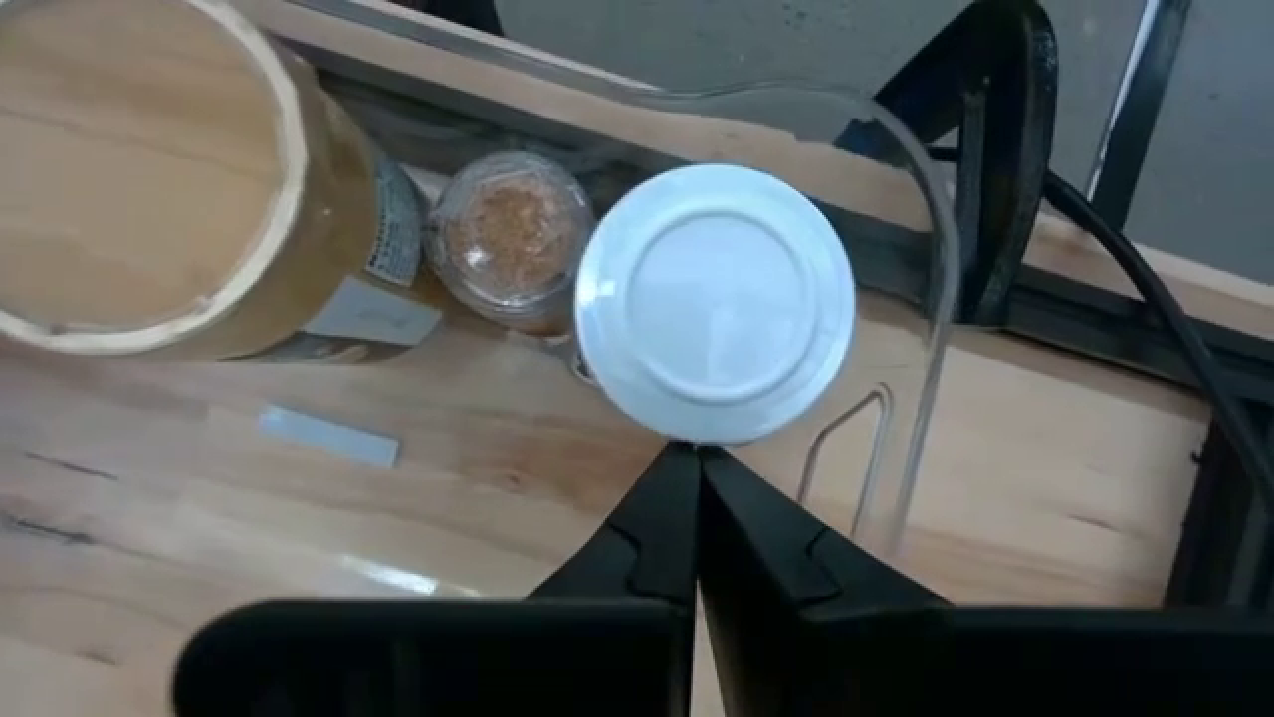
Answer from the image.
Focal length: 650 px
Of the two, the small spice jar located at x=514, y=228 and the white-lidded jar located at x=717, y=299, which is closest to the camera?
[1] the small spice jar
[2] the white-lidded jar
[2]
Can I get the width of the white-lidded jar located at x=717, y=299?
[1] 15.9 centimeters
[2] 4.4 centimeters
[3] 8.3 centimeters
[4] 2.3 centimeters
[2]
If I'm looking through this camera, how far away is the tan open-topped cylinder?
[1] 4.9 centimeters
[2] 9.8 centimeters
[2]
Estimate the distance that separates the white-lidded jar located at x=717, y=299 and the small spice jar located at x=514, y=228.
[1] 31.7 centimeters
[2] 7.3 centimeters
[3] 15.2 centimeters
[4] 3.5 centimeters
[2]
